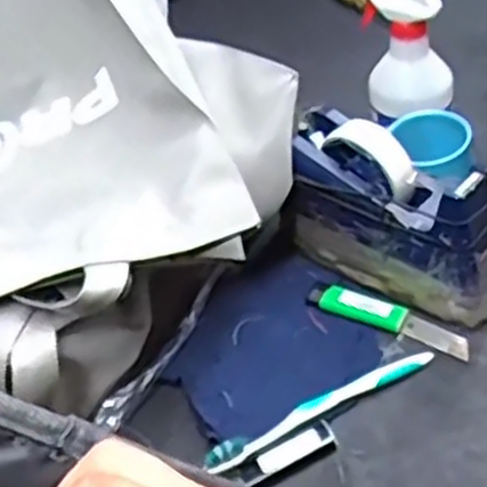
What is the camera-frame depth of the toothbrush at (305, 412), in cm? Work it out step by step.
Opposite edges: (205, 468), (427, 352)
True size parallel to the image plane: about 17.6 cm
Size in pixels = sqrt((427 - 205)^2 + (468 - 352)^2) = 250 px
Focal length: about 820 px
Distance = focal length * true size / size in pixels = 820 * 17.6 / 250 = 57.7 cm
